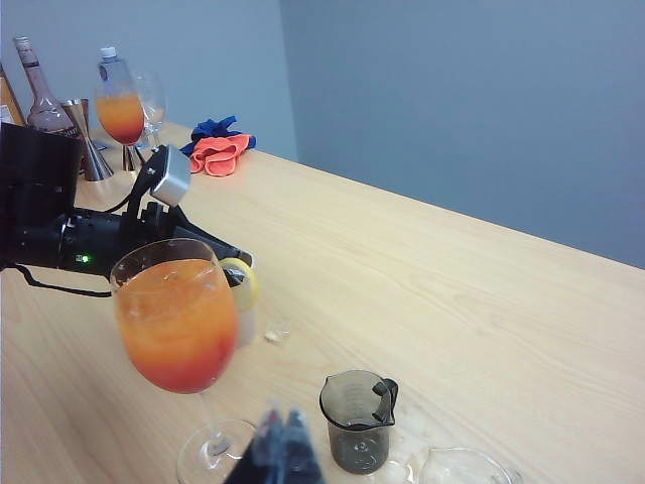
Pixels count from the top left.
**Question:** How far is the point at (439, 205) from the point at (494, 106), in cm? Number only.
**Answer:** 51

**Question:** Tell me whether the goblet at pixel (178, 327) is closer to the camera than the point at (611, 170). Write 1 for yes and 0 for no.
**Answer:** 1

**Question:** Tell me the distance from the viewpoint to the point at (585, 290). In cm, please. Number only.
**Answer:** 55

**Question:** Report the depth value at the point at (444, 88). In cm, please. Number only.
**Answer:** 174

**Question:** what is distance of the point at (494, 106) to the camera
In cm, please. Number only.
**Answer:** 163

